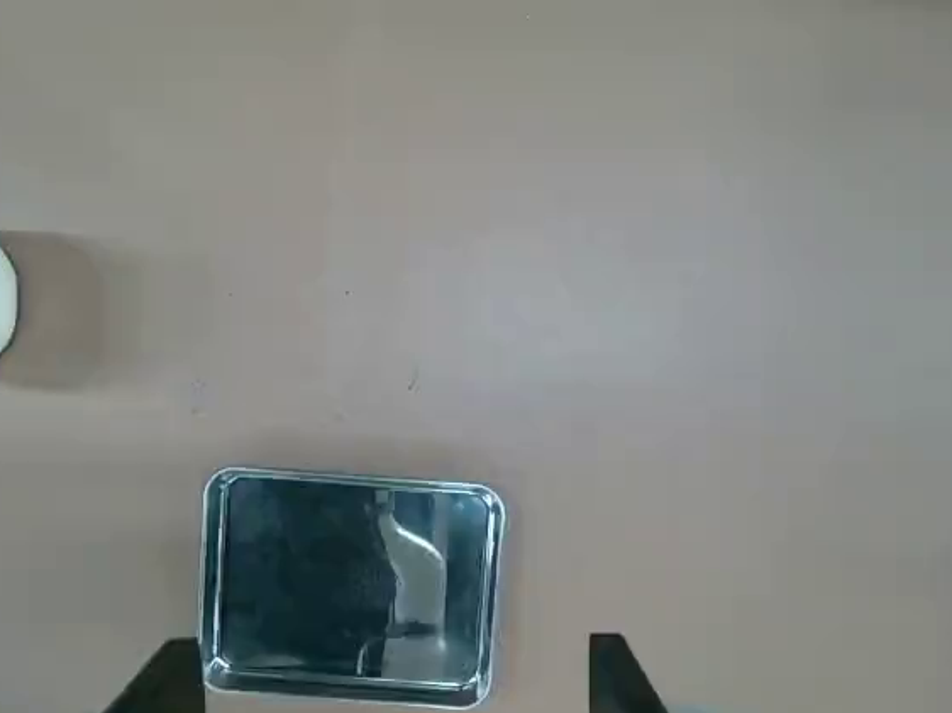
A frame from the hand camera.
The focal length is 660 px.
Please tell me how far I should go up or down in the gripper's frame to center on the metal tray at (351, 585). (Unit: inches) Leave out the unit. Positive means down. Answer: 6.0
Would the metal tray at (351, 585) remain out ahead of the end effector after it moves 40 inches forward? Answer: no
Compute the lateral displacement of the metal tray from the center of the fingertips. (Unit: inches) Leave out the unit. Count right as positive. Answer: -2.8
